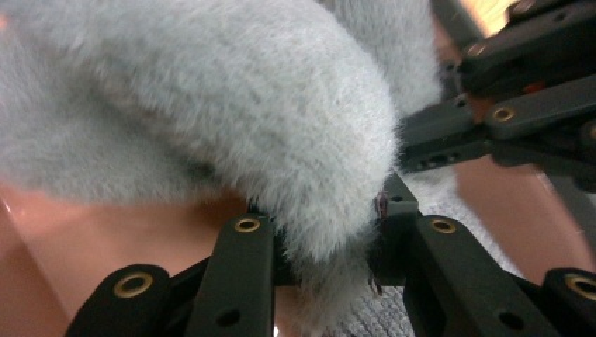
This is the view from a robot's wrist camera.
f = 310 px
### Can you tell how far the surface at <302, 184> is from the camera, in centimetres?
Looks like 8.2 cm.

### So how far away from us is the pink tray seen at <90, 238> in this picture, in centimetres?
The camera is 13.8 cm from the pink tray seen at <90, 238>.

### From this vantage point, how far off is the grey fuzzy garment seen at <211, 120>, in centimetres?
Around 8.3 cm.

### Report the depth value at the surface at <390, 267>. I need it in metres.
I'd estimate 0.083 m.

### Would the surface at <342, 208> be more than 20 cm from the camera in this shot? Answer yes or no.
no

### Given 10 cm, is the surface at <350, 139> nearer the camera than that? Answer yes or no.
yes

